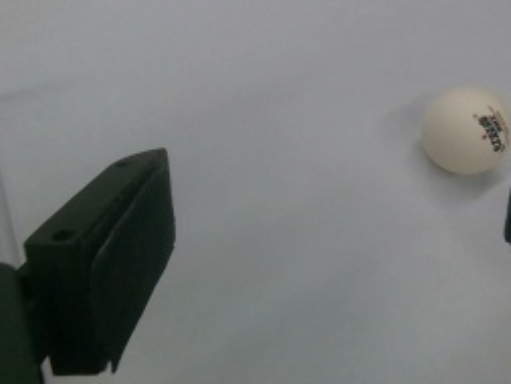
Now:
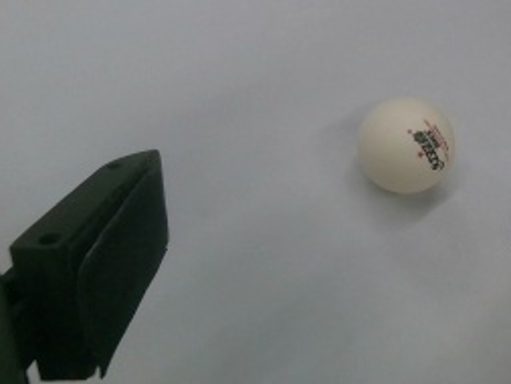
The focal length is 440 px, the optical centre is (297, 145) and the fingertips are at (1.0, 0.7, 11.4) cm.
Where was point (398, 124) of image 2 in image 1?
[464, 109]
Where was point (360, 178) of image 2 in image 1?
[422, 161]
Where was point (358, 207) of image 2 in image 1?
[417, 188]
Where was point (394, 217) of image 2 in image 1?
[453, 197]
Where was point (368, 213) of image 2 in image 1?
[430, 191]
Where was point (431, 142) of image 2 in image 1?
[494, 126]
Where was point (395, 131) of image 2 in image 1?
[461, 115]
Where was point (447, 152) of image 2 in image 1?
[507, 136]
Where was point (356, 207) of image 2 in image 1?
[418, 186]
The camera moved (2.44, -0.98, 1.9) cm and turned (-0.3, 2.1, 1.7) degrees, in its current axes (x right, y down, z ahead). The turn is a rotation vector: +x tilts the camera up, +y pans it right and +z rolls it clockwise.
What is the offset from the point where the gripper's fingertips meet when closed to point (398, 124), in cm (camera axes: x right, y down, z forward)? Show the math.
Same point in image 1: (464, 109)
Lens distortion: small
Corrected for the turn = (464, 109) rotated by (0.3, -2.1, -1.7) degrees = (445, 103)
Disparity in x = 445 − 398 = 47 px
Pixels from centre = 445 − 297 = 148 px
Depth = (focal length × move right − pixels from centre × move ahead) ÷ disparity = (440 × 2.44 − 148 × 1.9) ÷ 47 = (1073.6 − 281.2) ÷ 47 = 792.4 ÷ 47 = 16.9 cm
Right of the camera = (x − centre x) × depth ÷ focal length = (398 − 297) × 16.9 ÷ 440 = 3.9 cm
Down from the camera = (y − centre y) × depth ÷ focal length = (124 − 145) × 16.9 ÷ 440 = -0.8 cm
From the fingertips = (right, down, depth) − fingertips = (3.9, -0.8, 16.9) − (1.0, 0.7, 11.4) = (2.9, -1.5, 5.5) cm
Between the fingers? no
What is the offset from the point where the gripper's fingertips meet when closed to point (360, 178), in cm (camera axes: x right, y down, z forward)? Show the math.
Same point in image 1: (422, 161)
Lens distortion: small
Corrected for the turn = (422, 161) rotated by (0.3, -2.1, -1.7) degrees = (405, 155)
Disparity in x = 405 − 360 = 45 px
Pixels from centre = 405 − 297 = 108 px
Depth = (focal length × move right − pixels from centre × move ahead) ÷ disparity = (440 × 2.44 − 108 × 1.9) ÷ 45 = (1073.6 − 205.2) ÷ 45 = 868.4 ÷ 45 = 19.3 cm
Right of the camera = (x − centre x) × depth ÷ focal length = (360 − 297) × 19.3 ÷ 440 = 2.8 cm
Down from the camera = (y − centre y) × depth ÷ focal length = (178 − 145) × 19.3 ÷ 440 = 1.4 cm
From the fingertips = (right, down, depth) − fingertips = (2.8, 1.4, 19.3) − (1.0, 0.7, 11.4) = (1.8, 0.7, 7.9) cm
Between the fingers? no
